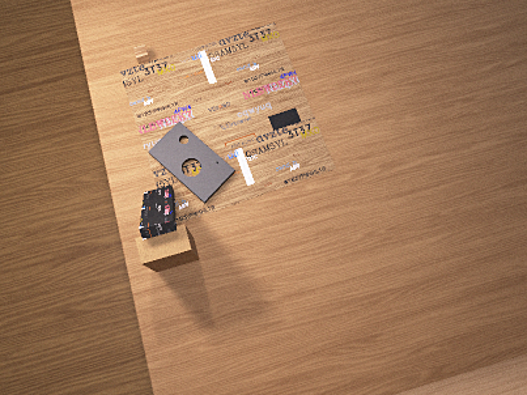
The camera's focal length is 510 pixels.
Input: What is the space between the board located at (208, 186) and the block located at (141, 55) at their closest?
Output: approx. 183 mm
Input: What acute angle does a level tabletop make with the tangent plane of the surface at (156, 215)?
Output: approx. 56 degrees
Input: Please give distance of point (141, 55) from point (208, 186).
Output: approx. 360 mm
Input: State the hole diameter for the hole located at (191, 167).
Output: approx. 45 mm
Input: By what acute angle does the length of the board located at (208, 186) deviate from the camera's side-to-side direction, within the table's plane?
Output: approx. 42 degrees
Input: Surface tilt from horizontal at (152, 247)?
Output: approx. 0 degrees
